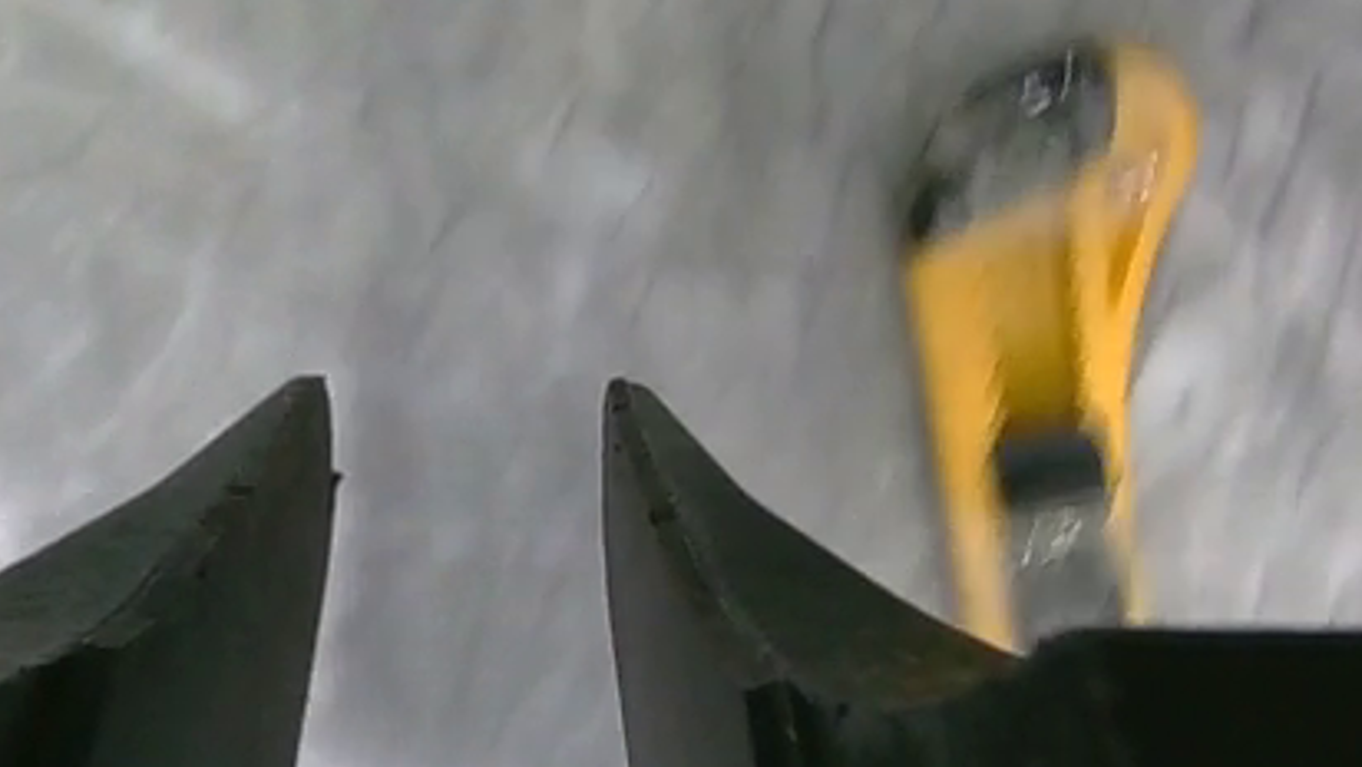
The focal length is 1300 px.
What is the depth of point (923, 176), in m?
0.156
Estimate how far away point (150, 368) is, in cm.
17.2
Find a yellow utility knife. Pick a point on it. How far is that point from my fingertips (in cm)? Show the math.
Where the fingertips would meet: pixel (460, 408), depth ≈ 14.9 cm
Yellow utility knife: pixel (1033, 342), depth ≈ 15.9 cm
Ahead = object depth - fingertip depth = 15.9 - 14.9 = 1.0 cm
Right of the fingertips ≈ 7.0 cm
Down from the fingertips ≈ -0.7 cm
Straight-line distance = √(ahead² + right² + down²) = √(1.0² + 7.0² + (-0.7)²) = 7.1 cm
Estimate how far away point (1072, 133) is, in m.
0.151
